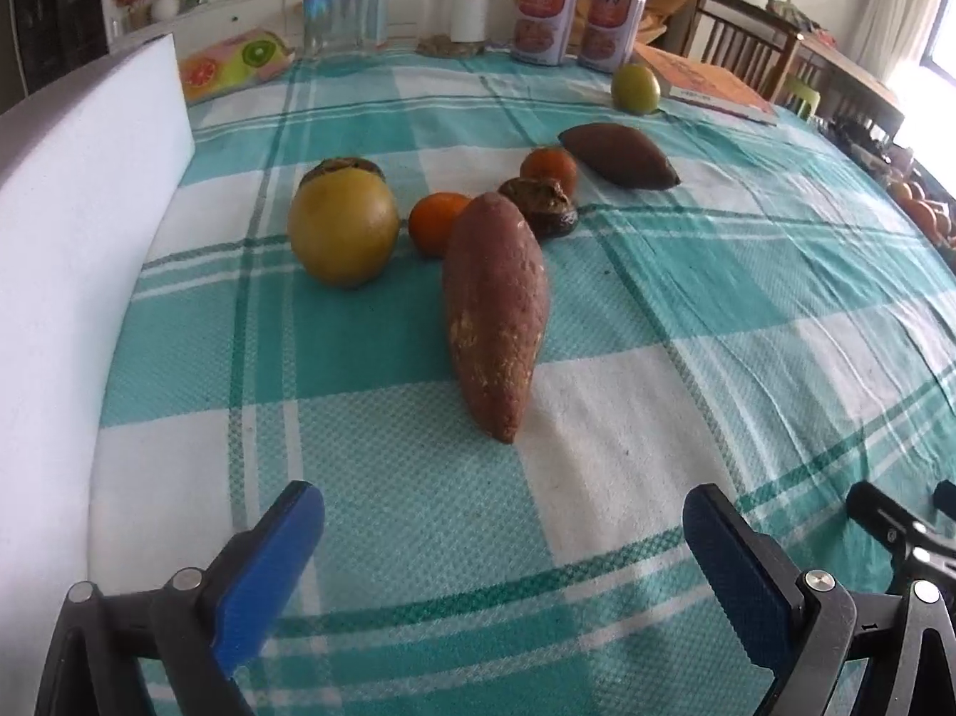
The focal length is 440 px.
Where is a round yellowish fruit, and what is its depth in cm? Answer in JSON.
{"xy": [343, 221], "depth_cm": 15.4}
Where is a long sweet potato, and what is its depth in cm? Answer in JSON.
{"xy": [497, 302], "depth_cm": 14.7}
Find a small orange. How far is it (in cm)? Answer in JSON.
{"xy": [434, 215], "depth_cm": 18.4}
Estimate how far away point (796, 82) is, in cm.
146.9
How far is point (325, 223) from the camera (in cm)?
15.2
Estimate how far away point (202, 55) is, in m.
0.283
